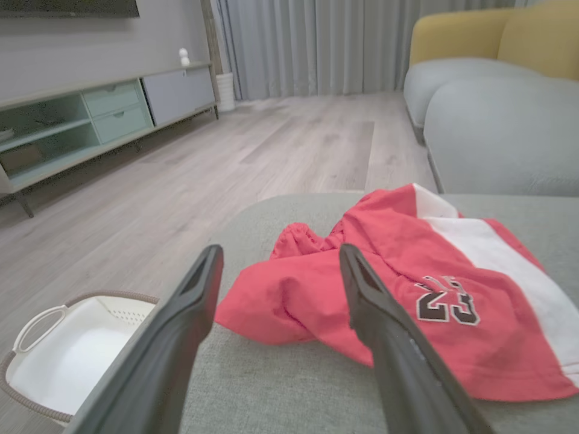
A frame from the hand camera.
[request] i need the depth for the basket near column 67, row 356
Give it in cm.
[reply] 55.2
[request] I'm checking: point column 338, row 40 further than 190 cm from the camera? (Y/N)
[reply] Y
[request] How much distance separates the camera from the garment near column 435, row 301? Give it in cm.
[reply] 18.3
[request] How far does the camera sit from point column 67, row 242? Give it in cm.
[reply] 111.6
